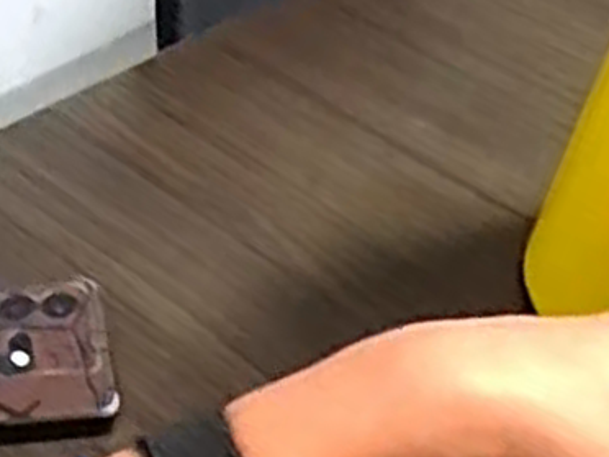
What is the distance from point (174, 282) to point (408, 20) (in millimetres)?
282

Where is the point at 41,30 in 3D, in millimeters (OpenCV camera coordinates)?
(-403, -304, 1816)

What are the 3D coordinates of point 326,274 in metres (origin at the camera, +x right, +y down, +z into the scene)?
(0.009, 0.021, 0.560)

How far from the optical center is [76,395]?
0.458m

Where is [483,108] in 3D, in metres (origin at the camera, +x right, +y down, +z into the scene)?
(0.095, -0.065, 0.670)

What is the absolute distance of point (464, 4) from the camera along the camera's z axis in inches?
30.71

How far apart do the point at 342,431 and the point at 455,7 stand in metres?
0.512

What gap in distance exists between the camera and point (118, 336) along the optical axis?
0.487 m

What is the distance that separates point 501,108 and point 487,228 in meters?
0.116

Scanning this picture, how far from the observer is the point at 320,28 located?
2.316ft

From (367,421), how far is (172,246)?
27.0 cm

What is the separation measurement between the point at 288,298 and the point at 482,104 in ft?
0.624

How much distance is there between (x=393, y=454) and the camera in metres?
0.307

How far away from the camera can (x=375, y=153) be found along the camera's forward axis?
0.615 metres

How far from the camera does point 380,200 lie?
591 mm

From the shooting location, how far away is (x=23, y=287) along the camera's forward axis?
49.9 cm

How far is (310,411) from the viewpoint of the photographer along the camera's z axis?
30.9 centimetres
